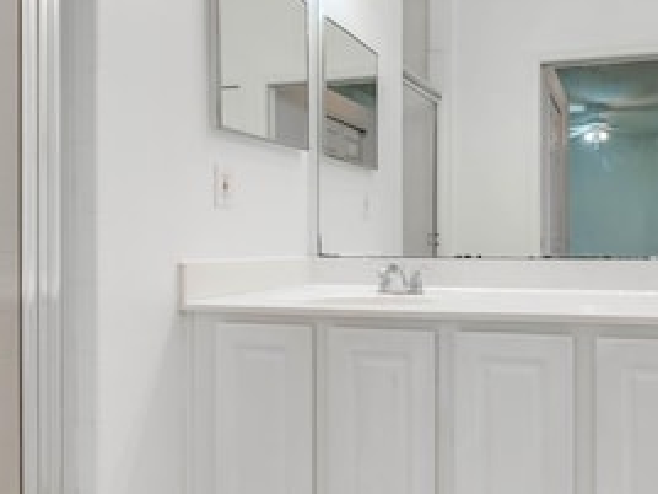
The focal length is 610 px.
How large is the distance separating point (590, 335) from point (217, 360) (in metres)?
0.87

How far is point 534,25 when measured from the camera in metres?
1.65

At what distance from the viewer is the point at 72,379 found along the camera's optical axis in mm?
1418

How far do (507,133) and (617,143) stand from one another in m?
0.32

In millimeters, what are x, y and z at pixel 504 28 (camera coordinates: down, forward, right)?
(-635, 1696, 515)

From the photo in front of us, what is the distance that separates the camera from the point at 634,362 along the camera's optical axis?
1064 millimetres

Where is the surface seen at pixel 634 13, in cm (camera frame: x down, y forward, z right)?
(-65, 152, 84)

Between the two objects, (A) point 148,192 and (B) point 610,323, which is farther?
(A) point 148,192

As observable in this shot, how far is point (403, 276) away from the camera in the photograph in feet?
5.77

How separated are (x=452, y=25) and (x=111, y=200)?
1.03 meters

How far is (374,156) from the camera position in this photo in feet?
6.35

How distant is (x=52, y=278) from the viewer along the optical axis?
1.41m

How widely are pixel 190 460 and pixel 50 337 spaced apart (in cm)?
42

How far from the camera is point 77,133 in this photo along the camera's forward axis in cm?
141

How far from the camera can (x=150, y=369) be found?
1509mm

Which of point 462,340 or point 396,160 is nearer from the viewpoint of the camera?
point 462,340

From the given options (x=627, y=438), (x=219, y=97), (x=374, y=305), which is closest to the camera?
(x=627, y=438)

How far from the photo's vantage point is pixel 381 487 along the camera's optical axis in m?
1.32

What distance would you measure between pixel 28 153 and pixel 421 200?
0.95 metres

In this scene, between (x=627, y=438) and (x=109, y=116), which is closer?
(x=627, y=438)

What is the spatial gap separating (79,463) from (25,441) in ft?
0.34

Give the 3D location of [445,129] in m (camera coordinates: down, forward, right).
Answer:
(-0.35, 1.79, 0.36)

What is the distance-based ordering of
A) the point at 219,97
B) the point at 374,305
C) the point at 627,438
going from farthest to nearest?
the point at 219,97 > the point at 374,305 > the point at 627,438
